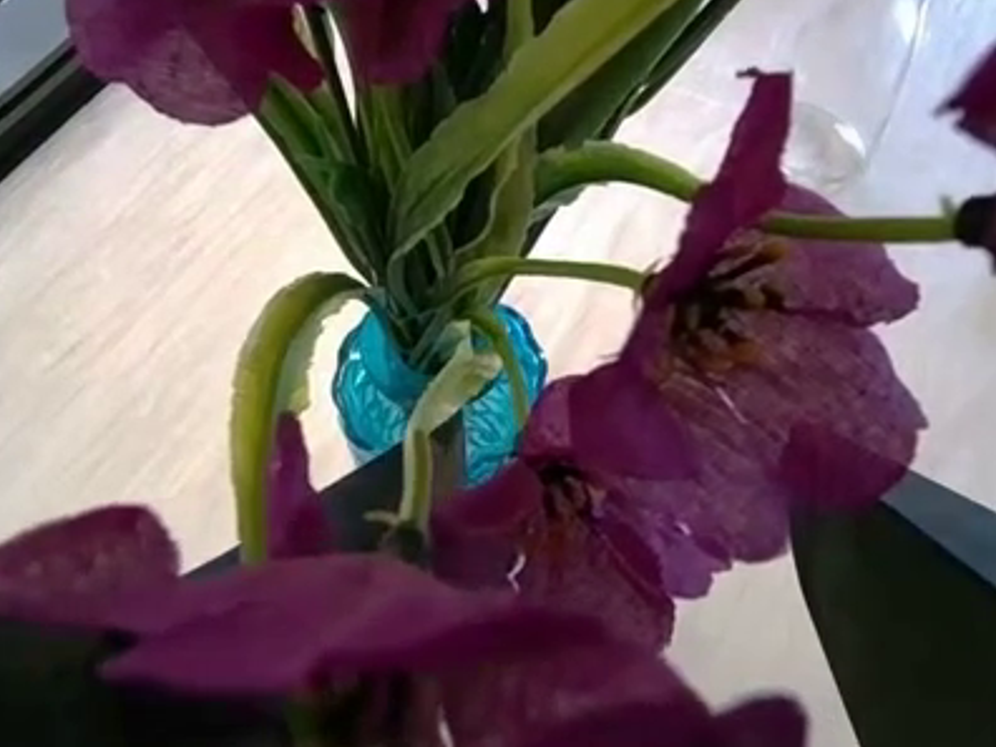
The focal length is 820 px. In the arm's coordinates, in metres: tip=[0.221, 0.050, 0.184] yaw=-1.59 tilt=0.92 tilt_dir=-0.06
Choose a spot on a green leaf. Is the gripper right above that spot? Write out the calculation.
Green leaf: pixel (491, 116)
Spot straight below the gripper: (611, 459)
Offset right in the picture ~ -0.017 m
Offset up in the picture ~ 0.024 m
Picture right, in the arm's axes = (cos(yaw), sin(yaw)) = (cos(-1.59), sin(-1.59)) = (-0.019, -1.000)
Picture up, in the arm's axes = (-sin(yaw), cos(yaw)) = (1.000, -0.019)
Move = offset right * picture right + offset up * picture up = -0.017 * (-0.019, -1.000) + 0.024 * (1.000, -0.019) = (0.024, 0.017) m
Target = tip + move = (0.221, 0.050) + (0.024, 0.017) = (0.245, 0.067) m
Length of the move = sqrt(0.024**2 + 0.017**2) = 0.029 m
Lined up (within 0.02 m)? 0.029 >= 0.02, so no
